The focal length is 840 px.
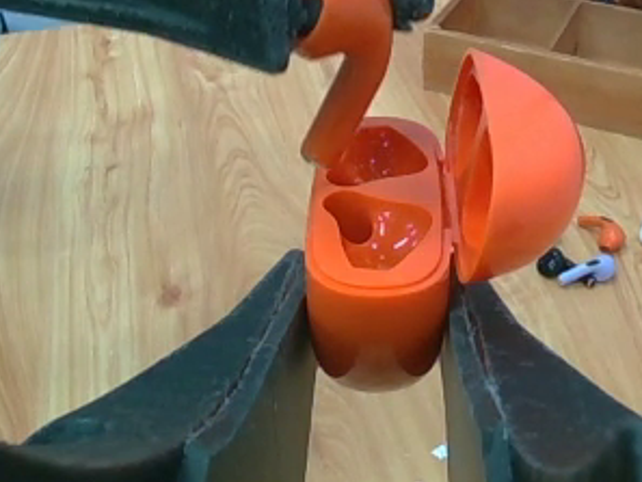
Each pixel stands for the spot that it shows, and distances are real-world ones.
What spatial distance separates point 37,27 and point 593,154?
47.8cm

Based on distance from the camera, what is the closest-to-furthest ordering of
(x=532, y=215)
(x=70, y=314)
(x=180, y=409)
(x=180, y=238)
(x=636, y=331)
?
1. (x=180, y=409)
2. (x=532, y=215)
3. (x=636, y=331)
4. (x=70, y=314)
5. (x=180, y=238)

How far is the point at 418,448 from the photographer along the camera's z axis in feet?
1.257

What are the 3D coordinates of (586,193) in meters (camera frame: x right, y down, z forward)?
(0.163, -0.029, 0.502)

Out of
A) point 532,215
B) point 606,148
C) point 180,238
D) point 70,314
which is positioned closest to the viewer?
point 532,215

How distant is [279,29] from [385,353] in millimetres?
46

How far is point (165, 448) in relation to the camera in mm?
70

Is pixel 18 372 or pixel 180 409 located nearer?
pixel 180 409

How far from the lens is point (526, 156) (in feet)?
0.353

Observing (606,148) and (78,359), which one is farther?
(606,148)

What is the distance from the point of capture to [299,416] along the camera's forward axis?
0.124 m

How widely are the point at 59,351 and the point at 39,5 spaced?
336 mm

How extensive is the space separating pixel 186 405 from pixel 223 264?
39.9 cm

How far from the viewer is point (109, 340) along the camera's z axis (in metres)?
0.448

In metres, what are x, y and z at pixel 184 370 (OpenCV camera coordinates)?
(-0.015, 0.014, 0.097)

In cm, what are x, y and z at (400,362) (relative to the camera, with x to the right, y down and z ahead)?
(1.1, 1.7, 11.8)

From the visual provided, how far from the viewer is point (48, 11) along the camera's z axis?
133mm

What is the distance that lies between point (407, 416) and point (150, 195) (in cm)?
22.9

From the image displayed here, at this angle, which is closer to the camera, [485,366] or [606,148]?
[485,366]

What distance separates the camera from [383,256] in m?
0.119

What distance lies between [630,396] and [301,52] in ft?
1.096

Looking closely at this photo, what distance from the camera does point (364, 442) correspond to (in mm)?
389

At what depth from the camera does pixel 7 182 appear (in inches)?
21.92
